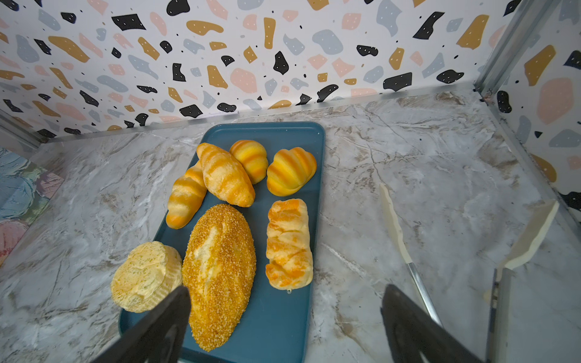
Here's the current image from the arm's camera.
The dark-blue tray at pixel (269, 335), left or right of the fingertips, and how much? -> 18 millimeters to the left.
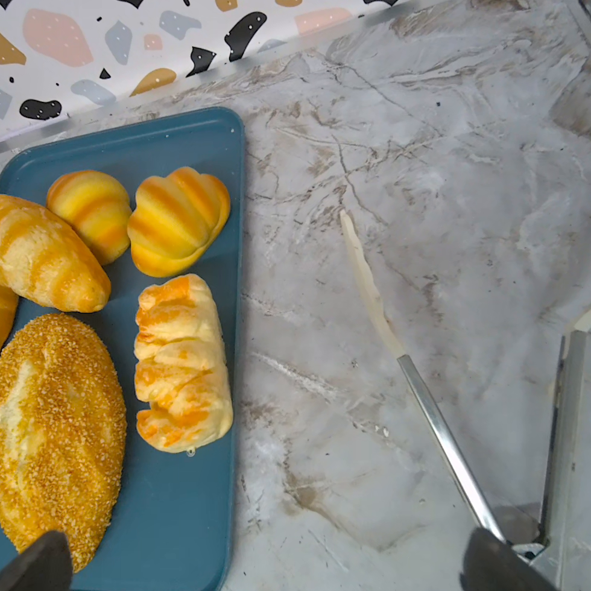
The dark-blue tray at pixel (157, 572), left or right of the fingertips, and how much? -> 68 millimeters to the left.
